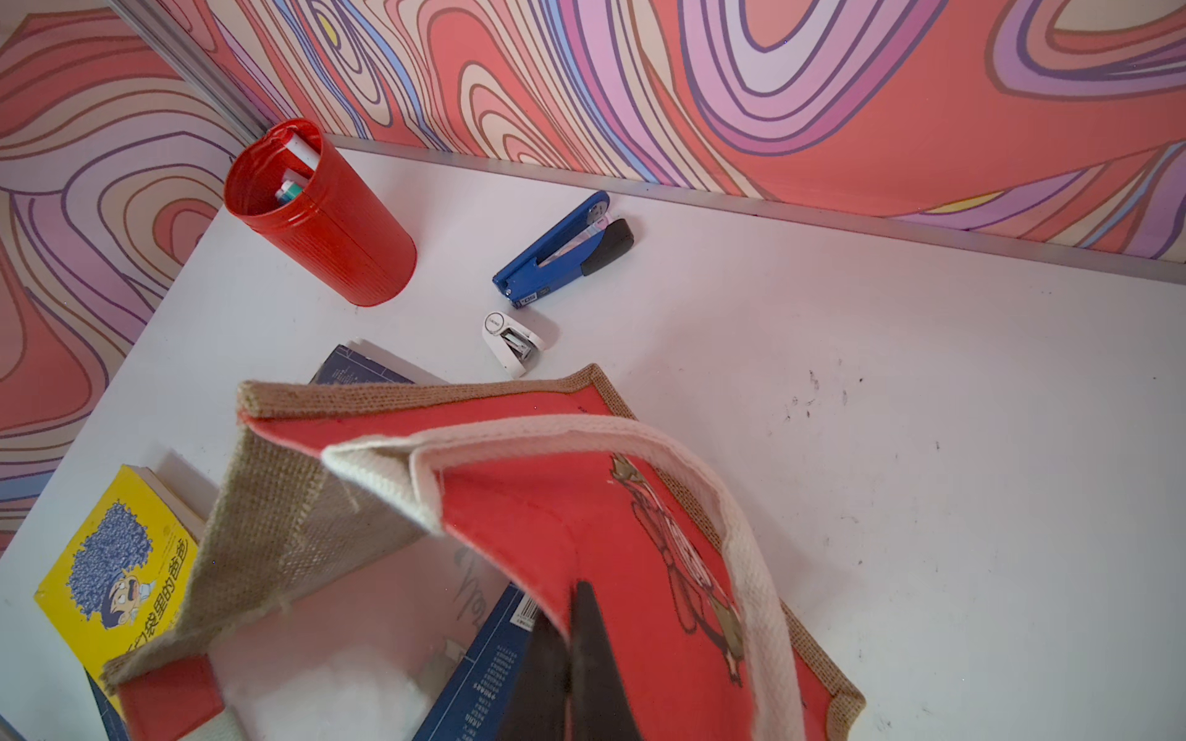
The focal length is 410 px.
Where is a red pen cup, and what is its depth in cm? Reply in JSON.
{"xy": [335, 230], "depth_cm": 40.6}
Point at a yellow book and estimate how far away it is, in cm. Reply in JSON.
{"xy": [113, 588], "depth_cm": 40.7}
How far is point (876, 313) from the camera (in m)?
0.388
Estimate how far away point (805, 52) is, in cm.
34.0
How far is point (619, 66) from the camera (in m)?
0.407
